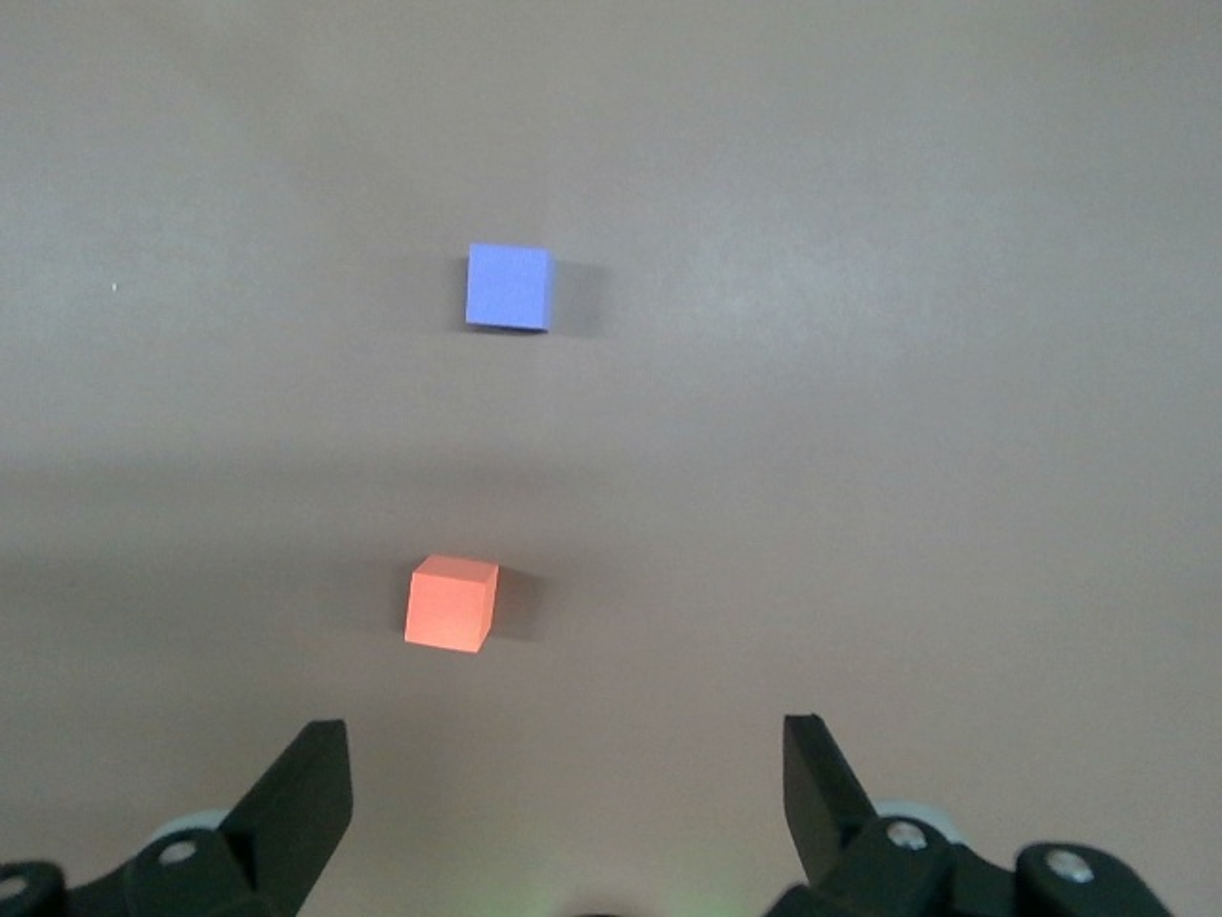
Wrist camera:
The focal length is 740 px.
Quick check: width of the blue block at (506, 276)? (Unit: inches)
2.5in.
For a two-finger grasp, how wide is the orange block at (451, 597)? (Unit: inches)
2.7in.
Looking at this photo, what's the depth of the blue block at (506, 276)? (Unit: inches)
22.5in.
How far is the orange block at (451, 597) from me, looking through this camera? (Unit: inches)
24.0in.
